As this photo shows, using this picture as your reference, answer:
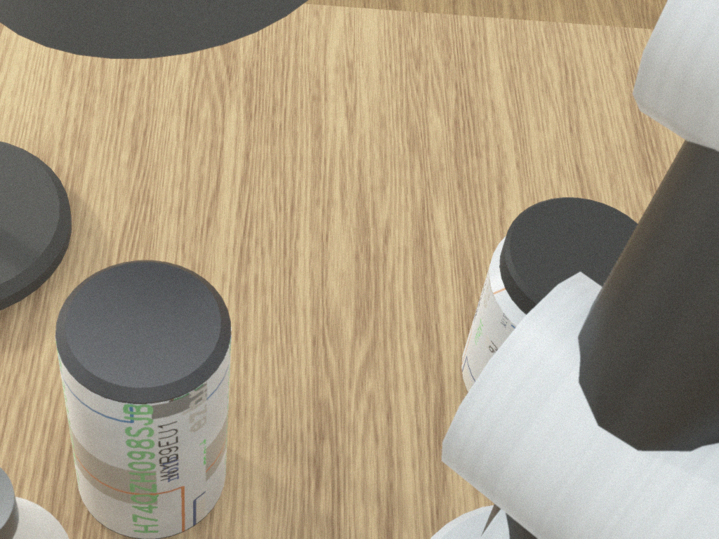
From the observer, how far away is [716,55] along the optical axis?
303 mm

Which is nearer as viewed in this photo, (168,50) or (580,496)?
(580,496)

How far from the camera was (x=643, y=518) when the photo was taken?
0.365m

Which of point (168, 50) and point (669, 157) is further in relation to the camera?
point (669, 157)

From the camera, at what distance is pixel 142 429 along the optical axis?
18.70 inches

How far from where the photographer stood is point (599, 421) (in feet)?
1.216

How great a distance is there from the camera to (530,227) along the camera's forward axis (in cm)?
55.4

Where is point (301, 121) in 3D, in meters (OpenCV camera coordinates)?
(-0.033, -0.085, 0.718)

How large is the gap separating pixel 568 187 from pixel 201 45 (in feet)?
1.073

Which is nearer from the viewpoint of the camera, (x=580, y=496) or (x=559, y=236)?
(x=580, y=496)

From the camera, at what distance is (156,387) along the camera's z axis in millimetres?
460

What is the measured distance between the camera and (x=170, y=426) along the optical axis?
18.80 inches

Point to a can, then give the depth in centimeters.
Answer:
(147, 395), 46.0 centimeters

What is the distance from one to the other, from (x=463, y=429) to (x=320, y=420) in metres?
0.215

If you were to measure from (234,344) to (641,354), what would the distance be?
30.1 centimetres

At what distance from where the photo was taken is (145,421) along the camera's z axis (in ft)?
1.543

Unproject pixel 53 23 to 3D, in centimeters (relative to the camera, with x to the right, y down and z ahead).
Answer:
(-10.5, -8.4, 43.2)

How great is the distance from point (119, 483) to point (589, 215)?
0.234 meters
